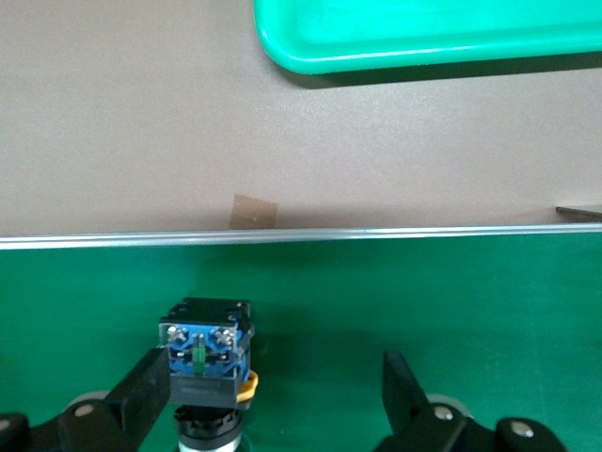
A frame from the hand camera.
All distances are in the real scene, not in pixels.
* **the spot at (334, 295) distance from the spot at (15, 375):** 17.2 cm
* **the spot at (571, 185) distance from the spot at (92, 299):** 27.8 cm
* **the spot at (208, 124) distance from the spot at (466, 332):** 18.8 cm
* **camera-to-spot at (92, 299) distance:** 17.8 cm
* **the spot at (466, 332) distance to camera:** 16.9 cm
